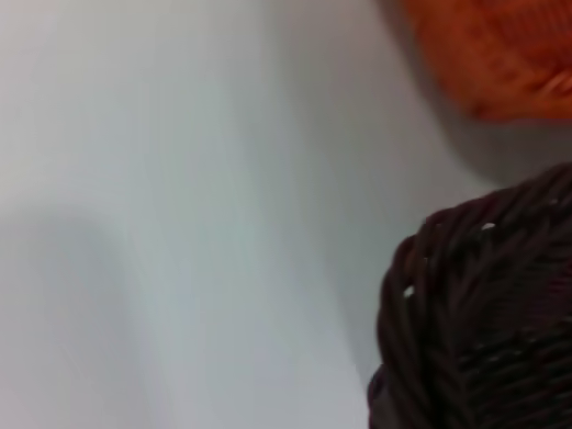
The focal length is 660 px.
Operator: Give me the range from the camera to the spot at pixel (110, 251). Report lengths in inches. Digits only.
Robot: 11.1
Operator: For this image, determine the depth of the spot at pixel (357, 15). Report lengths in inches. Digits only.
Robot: 12.3
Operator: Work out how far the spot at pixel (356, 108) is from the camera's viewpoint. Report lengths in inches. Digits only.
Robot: 12.0
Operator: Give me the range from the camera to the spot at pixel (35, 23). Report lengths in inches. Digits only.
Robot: 11.6
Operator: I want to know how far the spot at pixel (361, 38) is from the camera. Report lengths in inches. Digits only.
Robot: 12.2
